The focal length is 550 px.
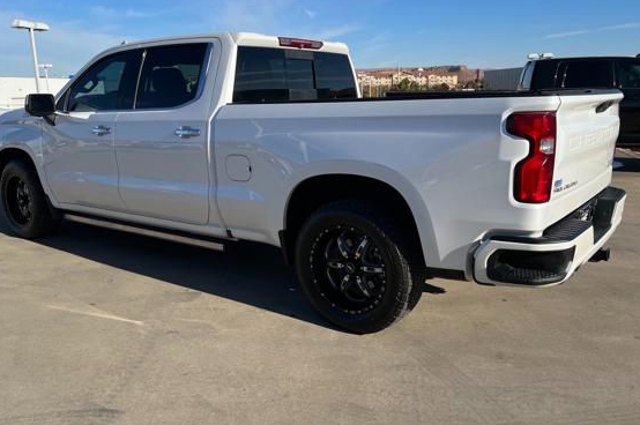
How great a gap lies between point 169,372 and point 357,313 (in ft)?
3.94

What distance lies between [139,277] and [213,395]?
2.08m

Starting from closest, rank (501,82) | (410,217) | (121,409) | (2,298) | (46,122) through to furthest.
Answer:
(121,409), (410,217), (2,298), (46,122), (501,82)

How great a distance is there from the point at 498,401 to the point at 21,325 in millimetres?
3105

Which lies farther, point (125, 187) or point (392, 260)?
point (125, 187)

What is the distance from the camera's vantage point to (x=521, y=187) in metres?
2.80

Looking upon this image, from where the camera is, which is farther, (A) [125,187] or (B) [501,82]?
(B) [501,82]

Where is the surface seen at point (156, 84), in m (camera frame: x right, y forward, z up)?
(-1.33, 4.49, 1.04)

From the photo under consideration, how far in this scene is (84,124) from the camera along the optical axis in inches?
194

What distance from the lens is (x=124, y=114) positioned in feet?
15.1

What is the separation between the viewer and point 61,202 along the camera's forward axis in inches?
213

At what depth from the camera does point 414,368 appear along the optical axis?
315 cm

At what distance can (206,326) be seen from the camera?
3732 mm

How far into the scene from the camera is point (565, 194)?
3.06 metres

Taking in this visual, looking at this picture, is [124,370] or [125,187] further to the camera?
[125,187]

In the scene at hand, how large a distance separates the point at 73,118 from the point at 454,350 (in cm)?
387

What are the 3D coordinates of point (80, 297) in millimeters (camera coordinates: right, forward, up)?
(-1858, 4263, -658)

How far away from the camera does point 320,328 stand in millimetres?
3695

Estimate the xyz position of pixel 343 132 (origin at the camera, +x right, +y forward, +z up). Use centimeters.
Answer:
(14, 328, 47)

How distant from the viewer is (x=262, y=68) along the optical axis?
4.34 metres

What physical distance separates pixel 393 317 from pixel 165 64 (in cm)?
272

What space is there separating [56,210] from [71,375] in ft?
9.84

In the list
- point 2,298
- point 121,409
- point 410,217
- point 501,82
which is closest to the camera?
point 121,409
